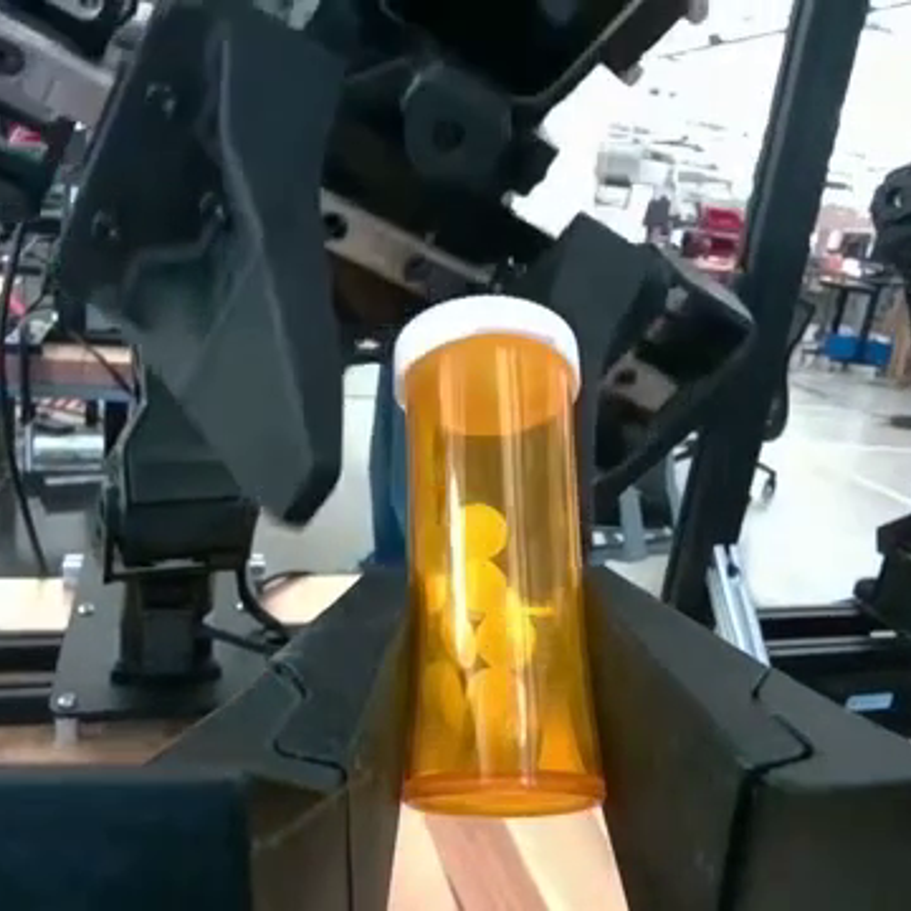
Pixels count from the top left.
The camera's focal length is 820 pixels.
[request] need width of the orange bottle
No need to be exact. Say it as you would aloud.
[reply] Twenty-one millimetres
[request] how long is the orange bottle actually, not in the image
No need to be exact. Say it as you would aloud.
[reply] Sixty millimetres
